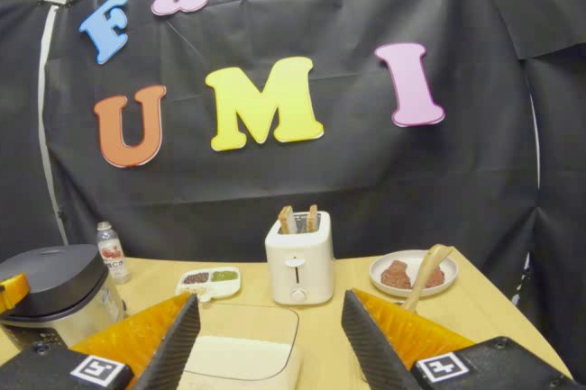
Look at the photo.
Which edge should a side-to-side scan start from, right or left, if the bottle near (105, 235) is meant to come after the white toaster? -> right
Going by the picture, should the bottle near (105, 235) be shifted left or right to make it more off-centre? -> left
